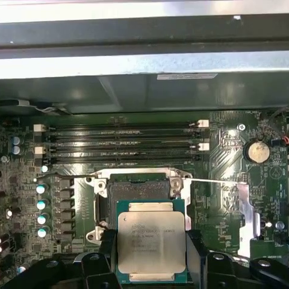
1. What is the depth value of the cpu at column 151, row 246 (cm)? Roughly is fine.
Roughly 15 cm
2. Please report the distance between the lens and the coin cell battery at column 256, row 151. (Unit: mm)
Roughly 225 mm
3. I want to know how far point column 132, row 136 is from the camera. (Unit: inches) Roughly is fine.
Roughly 9 in
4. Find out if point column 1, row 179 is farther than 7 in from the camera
Yes
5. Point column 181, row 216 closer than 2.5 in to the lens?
No
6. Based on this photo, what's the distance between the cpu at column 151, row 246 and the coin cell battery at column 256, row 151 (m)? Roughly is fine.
Roughly 0.14 m
